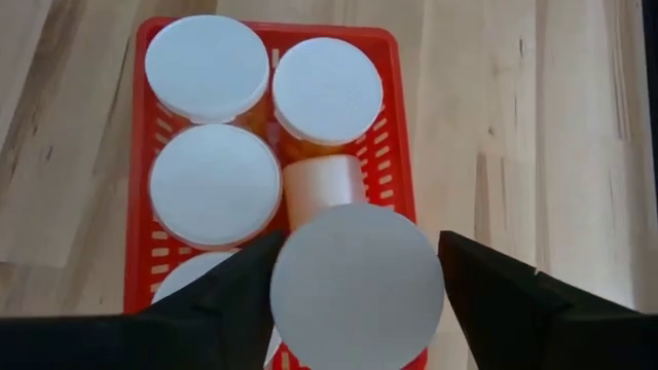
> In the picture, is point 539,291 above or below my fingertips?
Below.
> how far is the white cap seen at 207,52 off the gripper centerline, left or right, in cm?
6.0cm left.
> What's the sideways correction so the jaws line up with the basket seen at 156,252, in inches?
3.2in left.
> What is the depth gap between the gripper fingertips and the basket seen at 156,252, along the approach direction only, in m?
Approximately 0.019m.
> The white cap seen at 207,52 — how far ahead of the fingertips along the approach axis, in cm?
Approximately 4.2cm.
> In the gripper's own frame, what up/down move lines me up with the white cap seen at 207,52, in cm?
5.9cm up.
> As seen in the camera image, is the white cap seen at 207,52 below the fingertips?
No.
